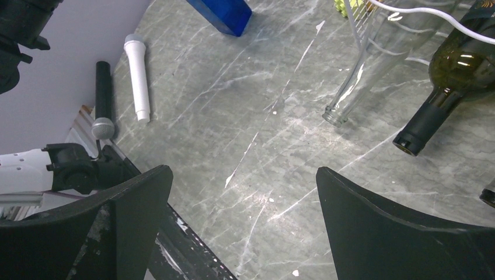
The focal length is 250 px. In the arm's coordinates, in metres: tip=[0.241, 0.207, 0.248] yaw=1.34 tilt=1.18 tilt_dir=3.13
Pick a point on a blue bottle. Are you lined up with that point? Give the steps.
Blue bottle: at (227, 14)
Going straight down, the gripper lands at: (332, 189)
Gap right in the picture ≈ -0.152 m
Gap up in the picture ≈ 0.320 m
Picture right, in the arm's axes = (cos(yaw), sin(yaw)) = (cos(1.34), sin(1.34)) = (0.229, 0.973)
Picture up, in the arm's axes = (-sin(yaw), cos(yaw)) = (-0.973, 0.229)
Move = gap right * picture right + gap up * picture up = -0.152 * (0.229, 0.973) + 0.320 * (-0.973, 0.229) = (-0.346, -0.075) m
Goal = tip + move = (0.241, 0.207) + (-0.346, -0.075) = (-0.105, 0.132) m
Length of the move = sqrt((-0.346)^2 + (-0.075)^2) = 0.354 m
Lined up (within 0.02 m)? 0.354 >= 0.02, so no
